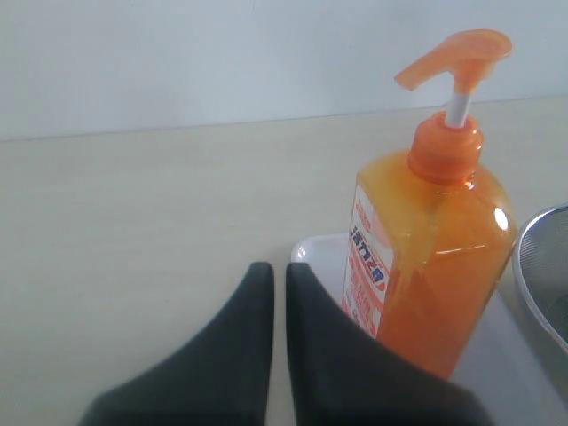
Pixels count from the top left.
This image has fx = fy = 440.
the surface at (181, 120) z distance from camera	65.4 cm
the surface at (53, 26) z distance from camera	53.6 cm
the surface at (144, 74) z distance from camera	59.5 cm
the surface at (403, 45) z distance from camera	63.0 cm
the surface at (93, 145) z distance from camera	62.8 cm
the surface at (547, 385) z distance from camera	37.0 cm
